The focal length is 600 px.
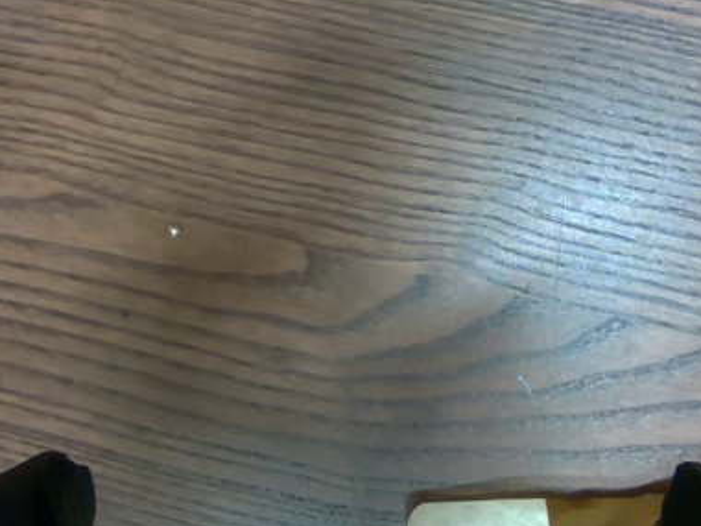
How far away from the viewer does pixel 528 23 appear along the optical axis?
181 millimetres

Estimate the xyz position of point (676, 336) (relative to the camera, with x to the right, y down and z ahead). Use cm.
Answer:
(10.1, 2.3, 18.2)

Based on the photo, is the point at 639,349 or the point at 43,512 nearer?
the point at 43,512

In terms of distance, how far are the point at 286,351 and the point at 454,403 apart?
0.186ft

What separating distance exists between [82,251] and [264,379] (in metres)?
0.074

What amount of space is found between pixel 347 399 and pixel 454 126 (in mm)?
93

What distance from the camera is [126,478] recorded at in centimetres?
20.4

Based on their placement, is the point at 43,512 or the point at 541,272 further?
the point at 541,272

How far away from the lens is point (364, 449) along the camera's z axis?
0.194 metres

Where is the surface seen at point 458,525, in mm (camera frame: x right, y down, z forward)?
(35, 86, 192)

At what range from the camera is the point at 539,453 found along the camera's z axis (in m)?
0.188

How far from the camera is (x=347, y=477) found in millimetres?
196

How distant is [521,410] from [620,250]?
59mm

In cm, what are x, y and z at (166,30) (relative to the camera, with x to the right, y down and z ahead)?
(-5.8, -7.4, 19.3)

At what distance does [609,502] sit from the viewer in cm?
18.6

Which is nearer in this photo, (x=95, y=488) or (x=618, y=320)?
(x=618, y=320)

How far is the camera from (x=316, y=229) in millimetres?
192

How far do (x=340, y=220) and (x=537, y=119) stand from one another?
68 mm

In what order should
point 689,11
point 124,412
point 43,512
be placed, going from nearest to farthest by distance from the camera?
point 43,512 → point 689,11 → point 124,412

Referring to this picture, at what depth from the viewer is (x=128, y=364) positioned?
0.201 metres

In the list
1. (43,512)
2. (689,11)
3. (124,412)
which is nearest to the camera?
(43,512)

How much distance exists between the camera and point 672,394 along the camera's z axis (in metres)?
0.183

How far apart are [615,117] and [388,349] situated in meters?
0.100
